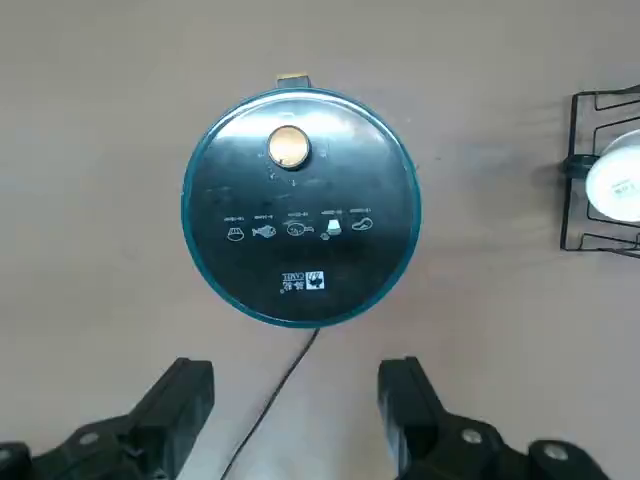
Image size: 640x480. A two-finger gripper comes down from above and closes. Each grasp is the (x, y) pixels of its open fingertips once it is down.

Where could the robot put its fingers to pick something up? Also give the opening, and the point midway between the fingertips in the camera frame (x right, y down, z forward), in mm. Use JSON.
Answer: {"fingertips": [[273, 176], [307, 118]], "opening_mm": 56, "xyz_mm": [-27, -80, 322]}

